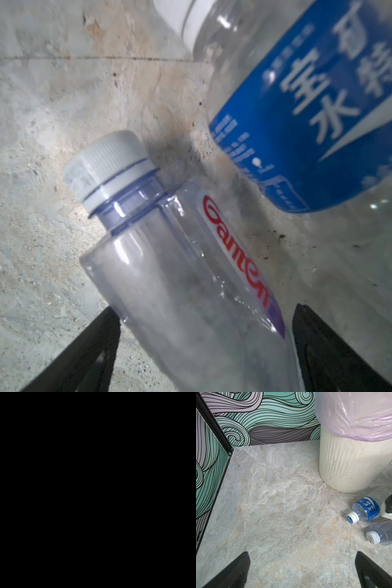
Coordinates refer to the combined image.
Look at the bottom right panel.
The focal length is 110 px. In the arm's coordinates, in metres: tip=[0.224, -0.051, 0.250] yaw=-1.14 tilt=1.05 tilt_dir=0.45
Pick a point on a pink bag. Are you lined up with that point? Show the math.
Pink bag: pixel (376, 414)
Spot straight below the gripper: (305, 566)
Offset right in the picture: about 0.135 m
Offset up in the picture: about 0.204 m
Picture right, in the arm's axes = (cos(yaw), sin(yaw)) = (cos(-1.14), sin(-1.14)) = (0.418, -0.909)
Picture up, in the arm's axes = (-sin(yaw), cos(yaw)) = (0.909, 0.418)
Move = offset right * picture right + offset up * picture up = 0.135 * (0.418, -0.909) + 0.204 * (0.909, 0.418) = (0.242, -0.037) m
New position = tip + move = (0.224, -0.051) + (0.242, -0.037) = (0.466, -0.088) m
Distance to move = sqrt(0.242^2 + (-0.037)^2) = 0.245 m
Lined up (within 0.02 m)? 0.245 >= 0.02, so no
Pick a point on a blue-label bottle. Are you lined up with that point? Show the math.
Blue-label bottle: pixel (366, 508)
Spot straight below the gripper: (305, 566)
Offset right in the picture: about 0.181 m
Offset up in the picture: about 0.130 m
Picture right, in the arm's axes = (cos(yaw), sin(yaw)) = (cos(-1.14), sin(-1.14)) = (0.418, -0.909)
Picture up, in the arm's axes = (-sin(yaw), cos(yaw)) = (0.909, 0.418)
Move = offset right * picture right + offset up * picture up = 0.181 * (0.418, -0.909) + 0.130 * (0.909, 0.418) = (0.194, -0.110) m
New position = tip + move = (0.224, -0.051) + (0.194, -0.110) = (0.418, -0.161) m
Distance to move = sqrt(0.194^2 + (-0.110)^2) = 0.223 m
Lined up (within 0.02 m)? 0.223 >= 0.02, so no
